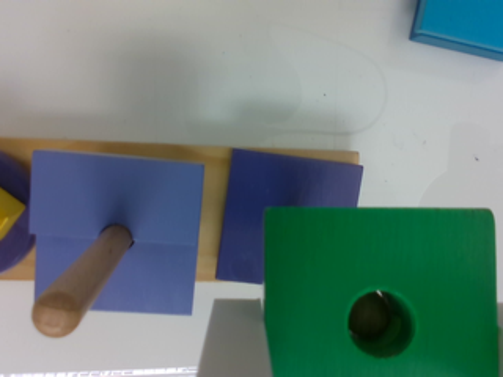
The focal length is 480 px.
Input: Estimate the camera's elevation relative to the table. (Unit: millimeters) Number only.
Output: 312
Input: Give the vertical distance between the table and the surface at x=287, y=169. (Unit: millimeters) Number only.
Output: 30
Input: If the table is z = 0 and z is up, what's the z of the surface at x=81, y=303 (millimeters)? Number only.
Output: 173
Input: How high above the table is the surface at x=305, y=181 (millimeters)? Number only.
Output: 30
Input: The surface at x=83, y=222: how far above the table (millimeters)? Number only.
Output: 86
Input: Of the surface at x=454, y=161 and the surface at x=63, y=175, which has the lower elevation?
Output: surface at x=454, y=161
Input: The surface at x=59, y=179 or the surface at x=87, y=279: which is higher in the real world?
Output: surface at x=87, y=279
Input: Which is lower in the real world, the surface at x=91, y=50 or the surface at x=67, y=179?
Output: surface at x=91, y=50
